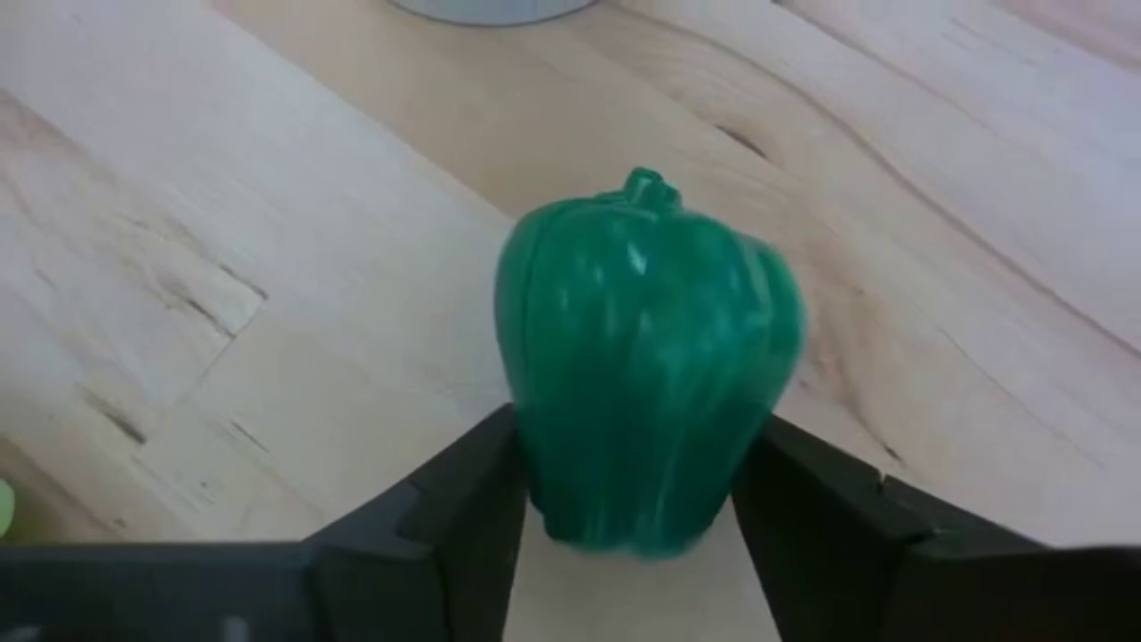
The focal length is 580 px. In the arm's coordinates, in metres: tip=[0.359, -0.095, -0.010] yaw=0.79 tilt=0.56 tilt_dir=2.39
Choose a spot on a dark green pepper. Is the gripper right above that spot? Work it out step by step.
Dark green pepper: at (640, 380)
Going straight down, the gripper lands at: (629, 423)
Offset right in the image ≈ -0.002 m
Offset up in the image ≈ 0.004 m
Image right, in the arm's axes = (cos(yaw), sin(yaw)) = (cos(0.79), sin(0.79)) = (0.704, 0.710)
Image up, in the arm's axes = (-sin(yaw), cos(yaw)) = (-0.710, 0.704)
Move = offset right × image right + offset up × image up = -0.002 × (0.704, 0.710) + 0.004 × (-0.710, 0.704) = (-0.004, 0.001) m
New position = tip + move = (0.359, -0.095) + (-0.004, 0.001) = (0.355, -0.094) m
Length of the move = √((-0.004)² + 0.001²) = 0.004 m
Lined up (within 0.02 m)? 0.004 < 0.02, so yes
